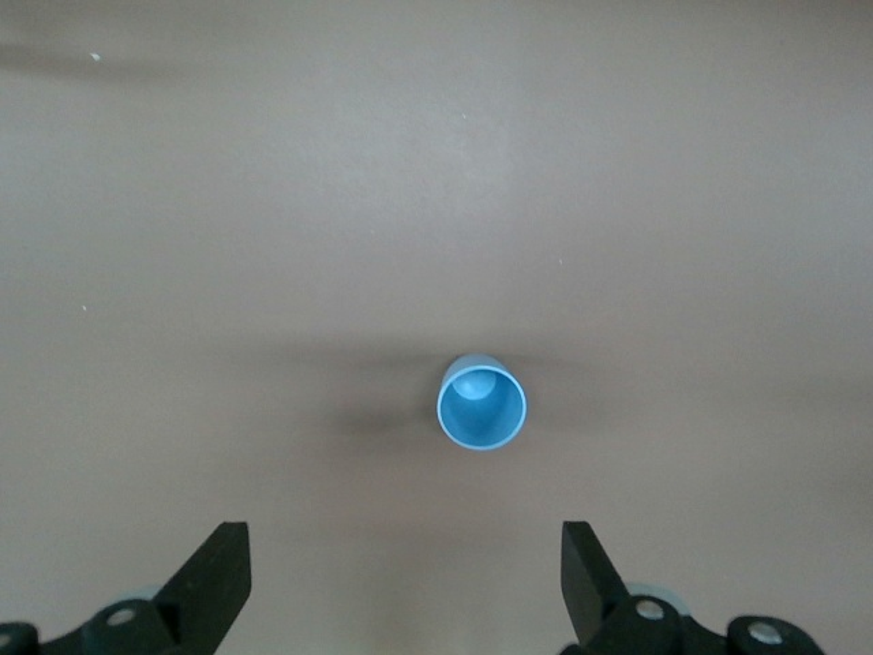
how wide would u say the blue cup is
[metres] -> 0.091 meters
